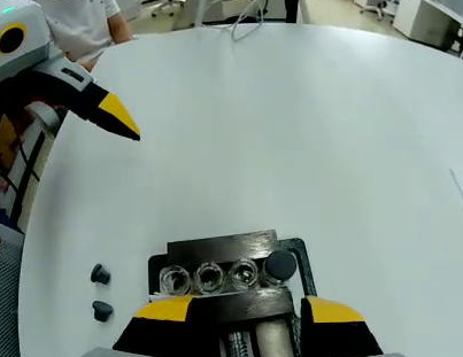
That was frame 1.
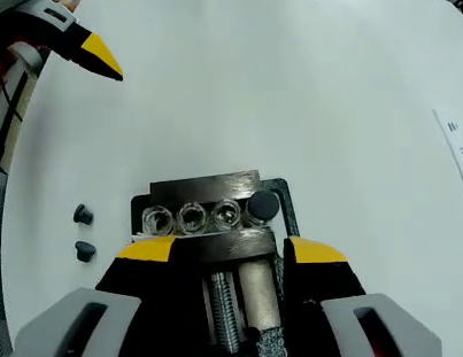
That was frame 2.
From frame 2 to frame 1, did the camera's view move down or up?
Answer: up
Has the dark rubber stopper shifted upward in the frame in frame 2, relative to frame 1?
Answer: yes
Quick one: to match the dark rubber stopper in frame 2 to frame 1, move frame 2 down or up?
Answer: down
